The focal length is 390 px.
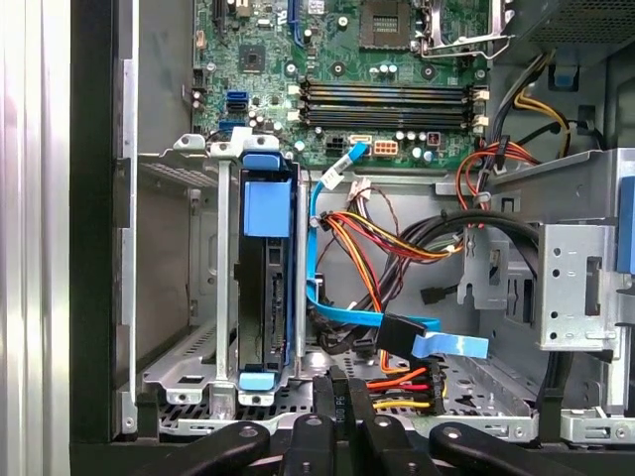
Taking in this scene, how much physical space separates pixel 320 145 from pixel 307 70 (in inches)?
2.49

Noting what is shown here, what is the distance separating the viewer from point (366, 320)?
235 mm

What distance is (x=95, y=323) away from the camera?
0.17m

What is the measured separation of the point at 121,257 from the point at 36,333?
0.812ft

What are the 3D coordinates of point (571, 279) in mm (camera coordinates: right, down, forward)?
(121, 17, 185)

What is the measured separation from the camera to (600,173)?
0.20m

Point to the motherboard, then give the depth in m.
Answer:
(342, 69), 0.325 m

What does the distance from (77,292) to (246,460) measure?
0.12 metres

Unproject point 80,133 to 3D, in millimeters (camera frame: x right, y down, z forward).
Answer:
(-104, -48, 171)

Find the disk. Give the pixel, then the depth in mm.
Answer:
[266, 298], 194 mm

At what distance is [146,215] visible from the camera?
0.806 ft

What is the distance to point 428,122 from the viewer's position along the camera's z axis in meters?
0.32

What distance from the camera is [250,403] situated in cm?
19.0

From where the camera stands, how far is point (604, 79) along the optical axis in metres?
0.34

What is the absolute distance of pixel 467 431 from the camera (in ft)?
0.35

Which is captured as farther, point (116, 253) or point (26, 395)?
point (26, 395)

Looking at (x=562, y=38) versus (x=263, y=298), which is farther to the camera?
(x=562, y=38)

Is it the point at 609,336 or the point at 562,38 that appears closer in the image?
the point at 609,336

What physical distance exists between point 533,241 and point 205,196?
0.832ft
